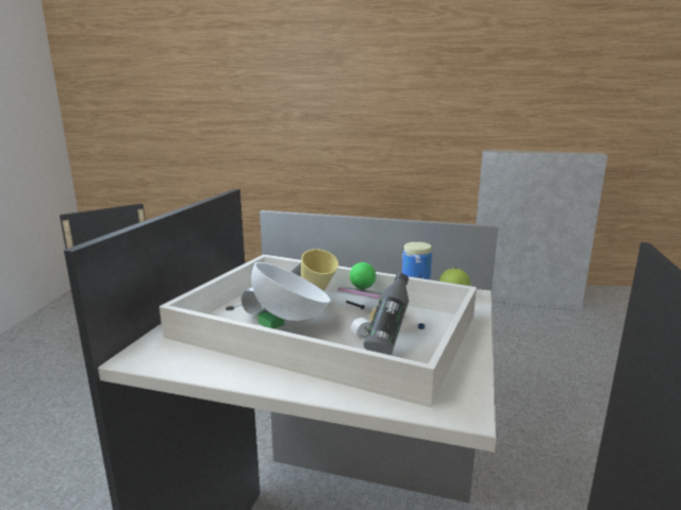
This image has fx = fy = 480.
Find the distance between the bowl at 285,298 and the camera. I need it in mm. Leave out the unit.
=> 983
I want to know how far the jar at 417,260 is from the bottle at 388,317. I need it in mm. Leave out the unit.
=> 320
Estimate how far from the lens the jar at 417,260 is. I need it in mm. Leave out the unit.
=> 1243
